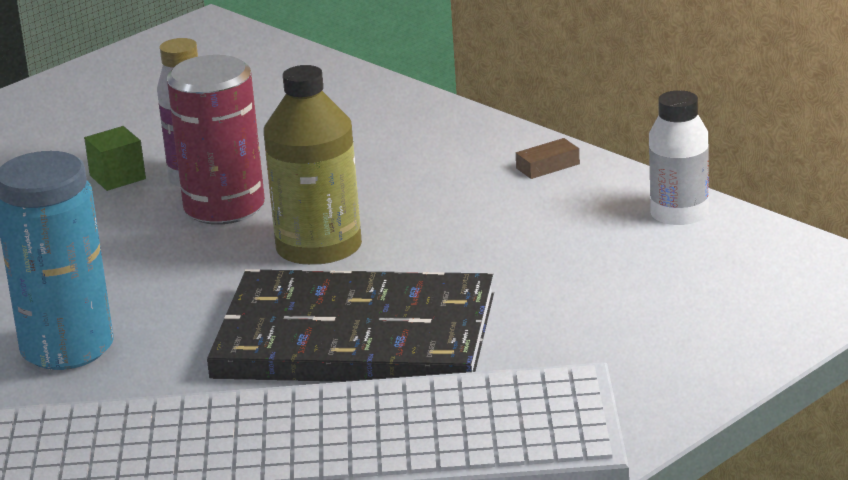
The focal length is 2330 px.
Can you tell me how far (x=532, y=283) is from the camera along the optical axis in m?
1.742

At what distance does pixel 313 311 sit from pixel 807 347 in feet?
1.163

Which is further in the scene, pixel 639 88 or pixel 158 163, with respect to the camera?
pixel 639 88

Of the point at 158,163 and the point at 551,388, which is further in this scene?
the point at 158,163

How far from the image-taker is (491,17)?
97.83 inches

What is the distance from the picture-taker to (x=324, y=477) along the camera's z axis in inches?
59.20

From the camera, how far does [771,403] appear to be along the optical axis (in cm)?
158.8

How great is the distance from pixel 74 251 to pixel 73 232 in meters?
0.015

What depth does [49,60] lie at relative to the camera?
418.3 centimetres

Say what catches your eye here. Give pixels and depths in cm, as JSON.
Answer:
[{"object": "can", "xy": [216, 139], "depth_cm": 181.8}, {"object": "book", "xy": [351, 325], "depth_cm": 167.1}]

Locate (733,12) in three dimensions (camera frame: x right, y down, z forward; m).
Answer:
(0.296, -0.217, 2.227)

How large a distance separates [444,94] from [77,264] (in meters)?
0.509

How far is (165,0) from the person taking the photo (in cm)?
433.1

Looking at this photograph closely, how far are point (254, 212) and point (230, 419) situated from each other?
1.068 feet

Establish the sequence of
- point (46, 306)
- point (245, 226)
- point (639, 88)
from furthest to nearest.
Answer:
point (639, 88) > point (245, 226) > point (46, 306)

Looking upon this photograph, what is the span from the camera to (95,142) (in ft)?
6.310

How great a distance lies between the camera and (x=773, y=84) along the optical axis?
87.56 inches

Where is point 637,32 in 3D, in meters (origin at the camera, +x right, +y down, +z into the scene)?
(0.214, -0.208, 2.332)
